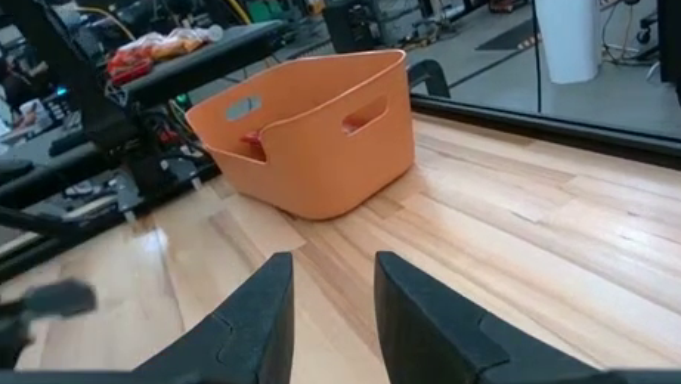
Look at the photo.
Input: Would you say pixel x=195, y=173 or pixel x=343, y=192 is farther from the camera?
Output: Pixel x=195, y=173.
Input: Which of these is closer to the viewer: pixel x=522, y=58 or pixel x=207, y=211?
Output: Pixel x=207, y=211.
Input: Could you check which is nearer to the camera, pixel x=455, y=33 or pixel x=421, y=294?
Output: Pixel x=421, y=294.
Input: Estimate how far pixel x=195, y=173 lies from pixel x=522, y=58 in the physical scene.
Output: About 303.7 centimetres.
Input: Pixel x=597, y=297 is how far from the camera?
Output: About 30.7 centimetres.
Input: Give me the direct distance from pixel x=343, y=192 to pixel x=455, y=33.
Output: About 410.7 centimetres.
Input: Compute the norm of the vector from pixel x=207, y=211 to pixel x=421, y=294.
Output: About 56.2 centimetres.
